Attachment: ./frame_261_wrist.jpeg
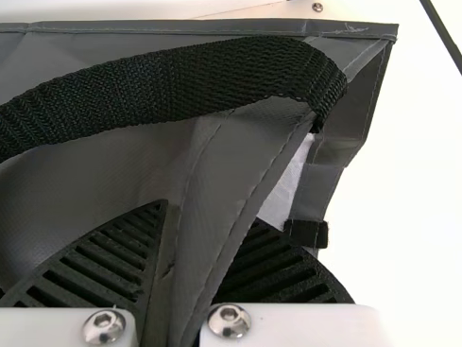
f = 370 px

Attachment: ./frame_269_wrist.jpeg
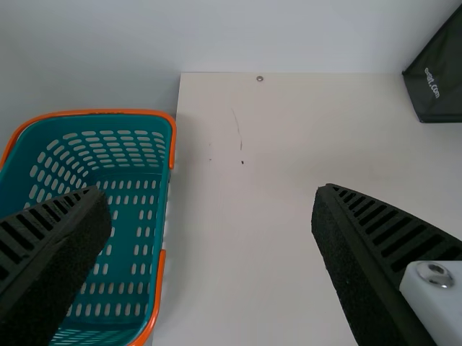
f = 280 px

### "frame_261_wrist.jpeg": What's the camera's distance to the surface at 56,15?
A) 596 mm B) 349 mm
B

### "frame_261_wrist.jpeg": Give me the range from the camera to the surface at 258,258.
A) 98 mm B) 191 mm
A

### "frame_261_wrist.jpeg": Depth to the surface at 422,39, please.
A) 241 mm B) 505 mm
B

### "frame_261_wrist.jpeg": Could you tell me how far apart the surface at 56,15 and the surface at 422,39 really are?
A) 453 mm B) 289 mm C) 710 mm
A

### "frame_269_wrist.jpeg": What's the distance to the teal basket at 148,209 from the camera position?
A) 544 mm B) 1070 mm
A

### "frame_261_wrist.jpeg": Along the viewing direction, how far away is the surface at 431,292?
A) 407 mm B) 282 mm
A

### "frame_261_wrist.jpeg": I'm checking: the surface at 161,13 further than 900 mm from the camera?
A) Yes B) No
B

